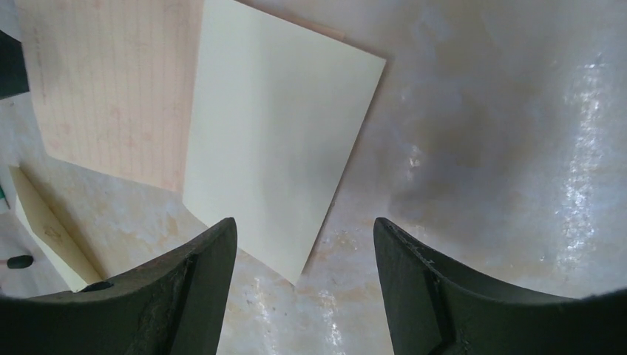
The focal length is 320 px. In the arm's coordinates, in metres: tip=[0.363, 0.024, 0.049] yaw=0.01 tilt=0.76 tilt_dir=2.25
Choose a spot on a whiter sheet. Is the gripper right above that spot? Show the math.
Whiter sheet: pixel (286, 81)
Going straight down, the gripper lands at: (333, 203)
Offset right in the picture ~ -0.027 m
Offset up in the picture ~ 0.063 m
Picture right, in the arm's axes = (cos(yaw), sin(yaw)) = (cos(0.01), sin(0.01)) = (1.000, 0.010)
Picture up, in the arm's axes = (-sin(yaw), cos(yaw)) = (-0.010, 1.000)
Move = offset right * picture right + offset up * picture up = -0.027 * (1.000, 0.010) + 0.063 * (-0.010, 1.000) = (-0.028, 0.063) m
New position = tip + move = (0.363, 0.024) + (-0.028, 0.063) = (0.335, 0.087) m
Distance to move = sqrt((-0.028)**2 + 0.063**2) = 0.069 m
Lined up (within 0.02 m)? 0.069 >= 0.02, so no
